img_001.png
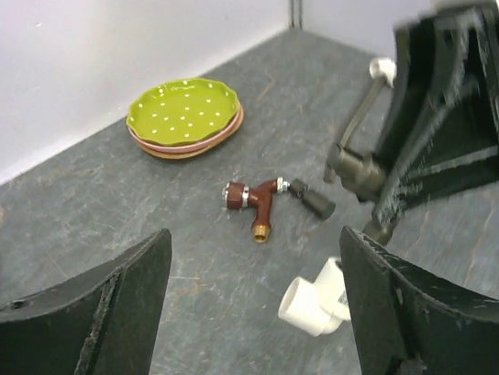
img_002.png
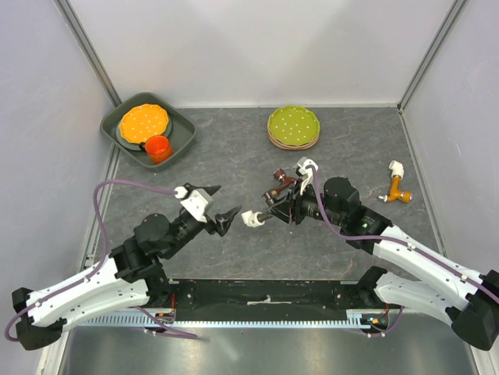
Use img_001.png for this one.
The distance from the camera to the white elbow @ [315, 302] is 256 millimeters.
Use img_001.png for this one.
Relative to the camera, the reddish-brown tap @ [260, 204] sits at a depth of 503 millimeters.
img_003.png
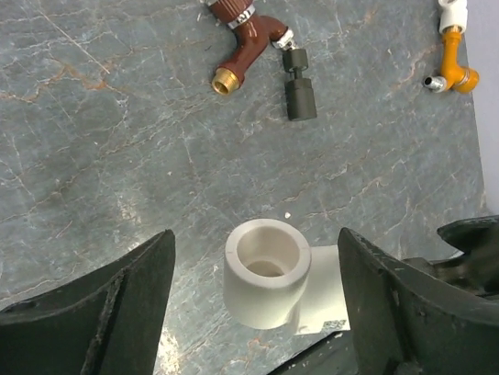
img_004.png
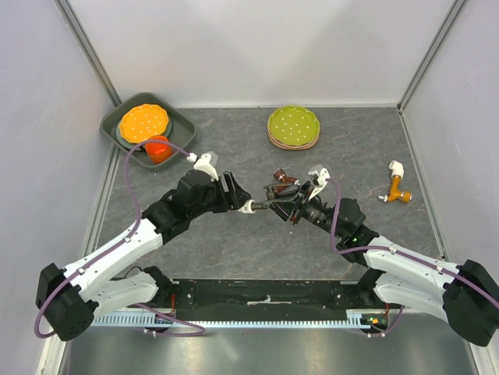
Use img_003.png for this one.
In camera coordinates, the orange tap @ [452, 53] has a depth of 542 millimeters.
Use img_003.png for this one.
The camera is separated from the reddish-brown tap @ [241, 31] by 335 millimeters.
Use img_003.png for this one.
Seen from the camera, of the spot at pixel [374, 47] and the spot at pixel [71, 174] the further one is the spot at pixel [374, 47].
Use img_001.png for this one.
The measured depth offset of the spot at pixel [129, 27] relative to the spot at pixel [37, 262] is 170 millimeters.
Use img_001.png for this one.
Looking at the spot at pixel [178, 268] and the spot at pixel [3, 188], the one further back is the spot at pixel [3, 188].
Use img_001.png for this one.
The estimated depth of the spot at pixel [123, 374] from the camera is 98 millimeters.
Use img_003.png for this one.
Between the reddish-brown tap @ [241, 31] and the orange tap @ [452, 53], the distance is 386 millimeters.
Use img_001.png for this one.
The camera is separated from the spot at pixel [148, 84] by 758 millimeters.
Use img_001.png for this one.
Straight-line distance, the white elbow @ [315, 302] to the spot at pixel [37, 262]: 423 millimeters.
